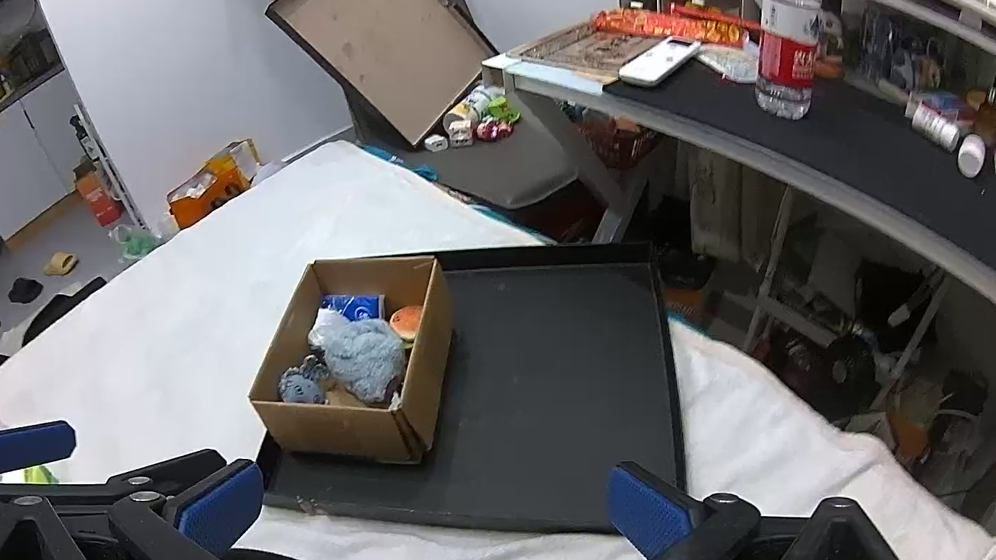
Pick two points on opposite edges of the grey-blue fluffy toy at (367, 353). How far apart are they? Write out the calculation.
True span ≈ 7.5 cm
Edge pixels: (342, 383), (390, 327)
Span in pixels = √((390 - 342)² + (383 - 327)²) = 74 px
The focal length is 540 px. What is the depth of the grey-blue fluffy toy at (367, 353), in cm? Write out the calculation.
Depth = focal length × true span / span in pixels = 540 × 7.5 / 74 = 54.7 cm
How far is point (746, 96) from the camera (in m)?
0.452
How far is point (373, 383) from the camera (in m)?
0.517
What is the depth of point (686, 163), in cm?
96.4
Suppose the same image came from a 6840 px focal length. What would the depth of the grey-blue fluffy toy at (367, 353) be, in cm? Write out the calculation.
Depth = focal length × true span / span in pixels = 6840 × 7.5 / 74 = 693.2 cm
